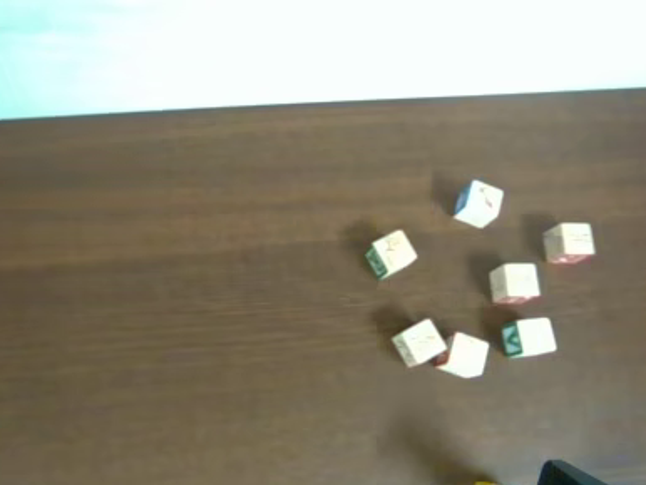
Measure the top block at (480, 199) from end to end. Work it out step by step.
Real size ≈ 4.0 cm
Endpoints: (470, 225), (487, 184)
Size in pixels = sqrt((487 - 470)^2 + (225 - 184)^2) = 44 px
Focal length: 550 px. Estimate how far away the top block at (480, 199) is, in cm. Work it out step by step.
Depth = focal length * real size / size in pixels = 550 * 4.0 / 44 = 50.0 cm
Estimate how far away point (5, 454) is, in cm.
44.3
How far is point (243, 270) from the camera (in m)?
0.501
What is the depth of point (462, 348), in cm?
46.9
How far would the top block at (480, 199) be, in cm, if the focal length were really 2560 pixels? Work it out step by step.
Depth = focal length * real size / size in pixels = 2560 * 4.0 / 44 = 232.7 cm
